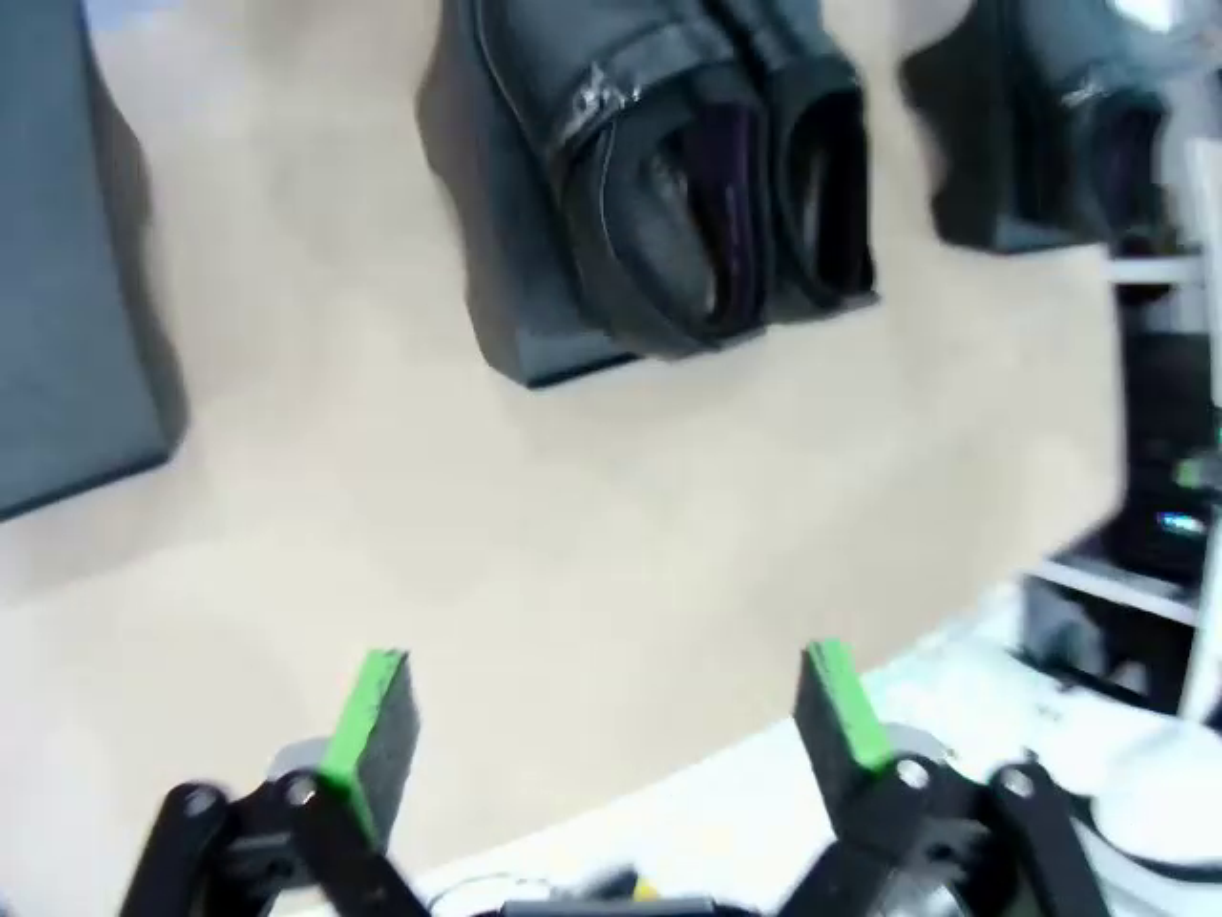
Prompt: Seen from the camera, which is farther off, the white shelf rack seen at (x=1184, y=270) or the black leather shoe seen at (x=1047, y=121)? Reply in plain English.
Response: Between the white shelf rack seen at (x=1184, y=270) and the black leather shoe seen at (x=1047, y=121), the greater distance from the camera belongs to the white shelf rack.

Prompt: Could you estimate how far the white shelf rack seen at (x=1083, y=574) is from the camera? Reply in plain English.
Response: The distance from the camera to the white shelf rack seen at (x=1083, y=574) is 181.9 cm.

